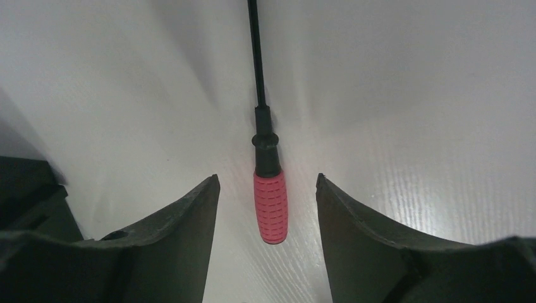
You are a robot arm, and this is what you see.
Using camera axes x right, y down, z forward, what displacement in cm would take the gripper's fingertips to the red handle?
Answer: (0.2, 0.5, 2.3)
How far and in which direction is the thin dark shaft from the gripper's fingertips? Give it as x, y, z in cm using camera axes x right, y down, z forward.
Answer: (-0.5, -7.1, -1.1)
